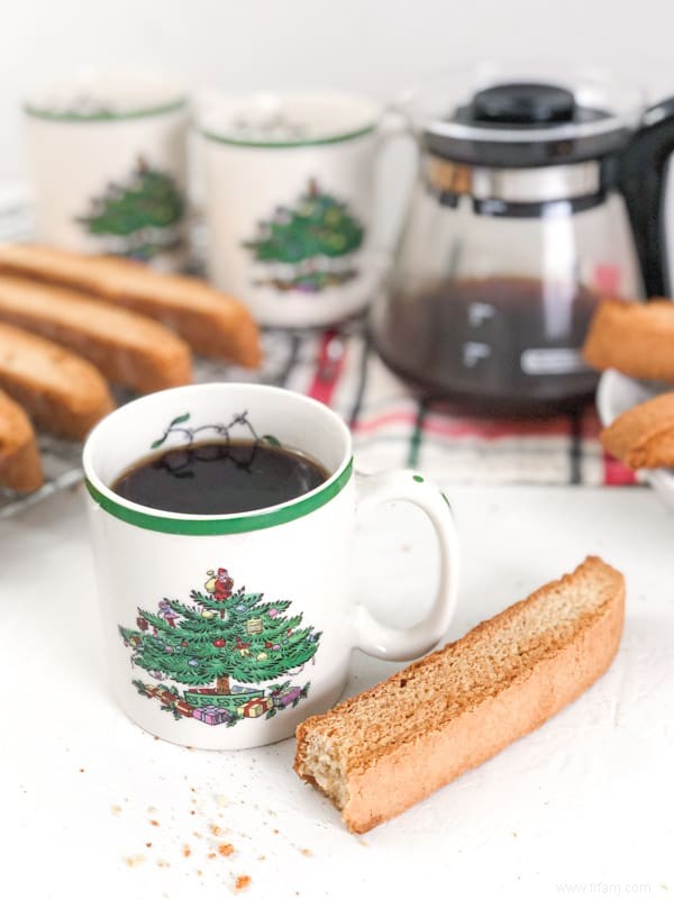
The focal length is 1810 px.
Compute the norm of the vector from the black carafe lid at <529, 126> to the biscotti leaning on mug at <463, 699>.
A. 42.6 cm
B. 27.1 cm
B. 27.1 cm
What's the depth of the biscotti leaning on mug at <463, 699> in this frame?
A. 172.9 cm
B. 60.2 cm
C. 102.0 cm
B. 60.2 cm
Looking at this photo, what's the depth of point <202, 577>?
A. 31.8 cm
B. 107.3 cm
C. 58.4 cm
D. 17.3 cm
C. 58.4 cm
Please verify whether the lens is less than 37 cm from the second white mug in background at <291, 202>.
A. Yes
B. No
B. No
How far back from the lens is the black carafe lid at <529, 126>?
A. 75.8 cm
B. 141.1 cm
A. 75.8 cm
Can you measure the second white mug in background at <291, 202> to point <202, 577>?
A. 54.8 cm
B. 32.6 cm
B. 32.6 cm
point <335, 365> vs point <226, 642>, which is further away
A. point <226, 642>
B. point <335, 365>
B. point <335, 365>
